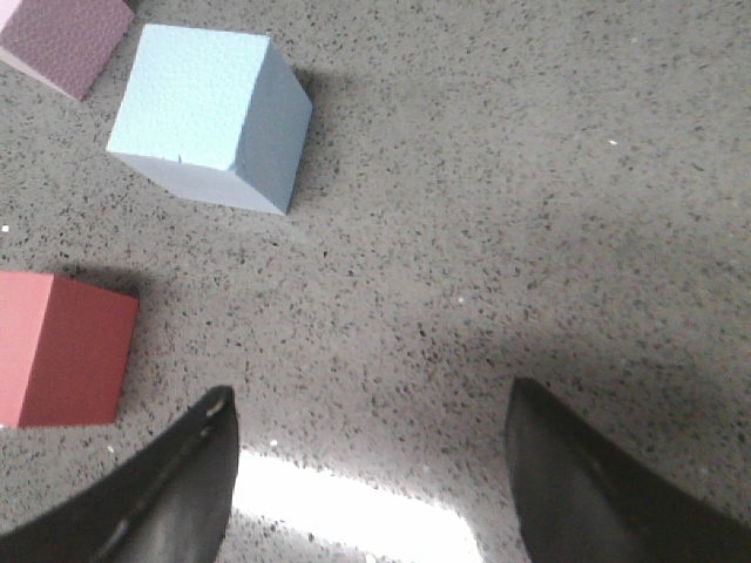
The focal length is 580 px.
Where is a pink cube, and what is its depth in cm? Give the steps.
Pixel: (66, 329)
Endpoints: (69, 280), (69, 424)
Apparent span = 424 - 280 = 144 px
Real span ≈ 6.2 cm
Distance from the camera = focal length * real span / apparent span = 580 * 6.2 / 144 = 25.0 cm
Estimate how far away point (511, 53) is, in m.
0.283
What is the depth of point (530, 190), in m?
0.266
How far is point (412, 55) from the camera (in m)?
0.292
